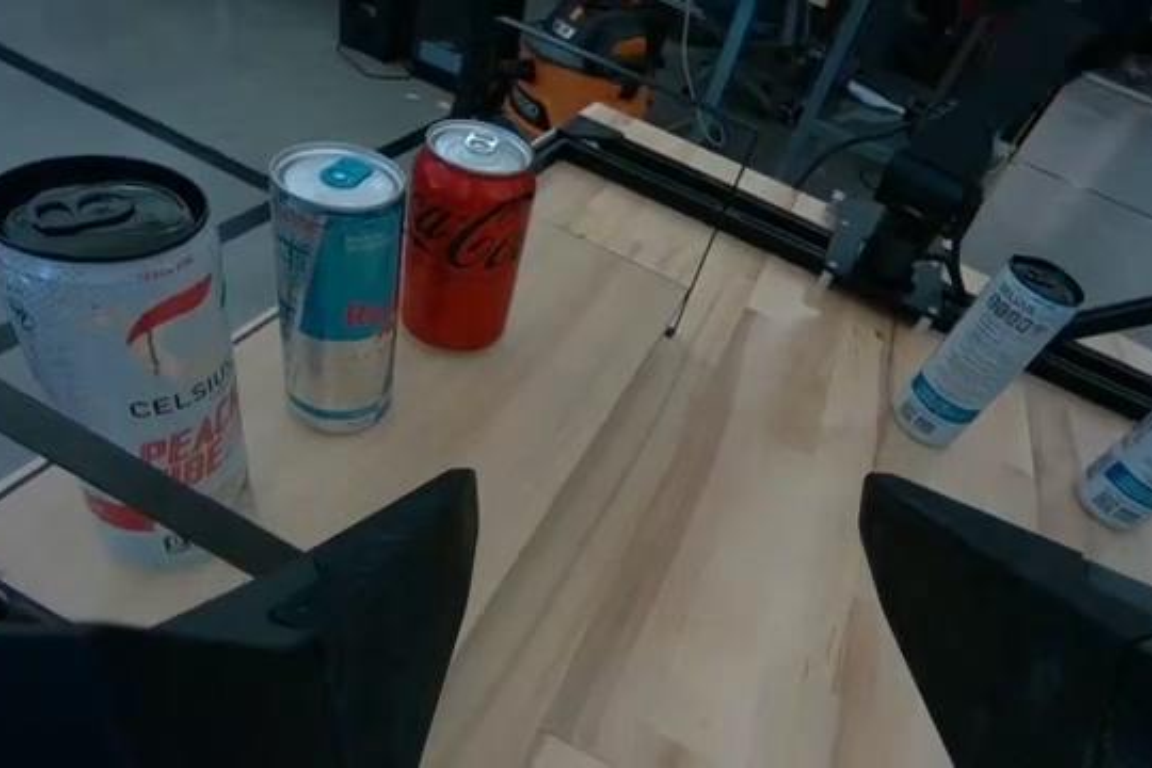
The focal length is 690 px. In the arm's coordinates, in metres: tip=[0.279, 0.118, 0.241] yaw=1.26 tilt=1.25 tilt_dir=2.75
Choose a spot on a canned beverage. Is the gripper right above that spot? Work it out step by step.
Canned beverage: at (101, 237)
Going straight down, the gripper lands: below the image
Error right in the image ~ -0.151 m
Error up in the image ~ 0.100 m
Image right, in the arm's axes = (cos(yaw), sin(yaw)) = (cos(1.26), sin(1.26)) = (0.306, 0.952)
Image up, in the arm's axes = (-sin(yaw), cos(yaw)) = (-0.952, 0.306)
Move = error right * image right + error up * image up = -0.151 * (0.306, 0.952) + 0.100 * (-0.952, 0.306) = (-0.141, -0.113) m
Goal = tip + move = (0.279, 0.118) + (-0.141, -0.113) = (0.138, 0.005) m
Distance to move = sqrt((-0.141)**2 + (-0.113)**2) = 0.181 m
Lined up (within 0.02 m)? 0.181 >= 0.02, so no
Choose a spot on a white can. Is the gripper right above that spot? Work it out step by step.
White can: at (1027, 306)
Going straight down, the gripper lands: below the image
Error right in the image ~ 0.292 m
Error up in the image ~ 0.326 m
Image right, in the arm's axes = (cos(yaw), sin(yaw)) = (cos(1.26), sin(1.26)) = (0.306, 0.952)
Image up, in the arm's axes = (-sin(yaw), cos(yaw)) = (-0.952, 0.306)
Move = error right * image right + error up * image up = 0.292 * (0.306, 0.952) + 0.326 * (-0.952, 0.306) = (-0.221, 0.378) m
Goal = tip + move = (0.279, 0.118) + (-0.221, 0.378) = (0.058, 0.496) m
Distance to move = sqrt((-0.221)**2 + 0.378**2) = 0.438 m
Lined up (within 0.02 m)? 0.438 >= 0.02, so no
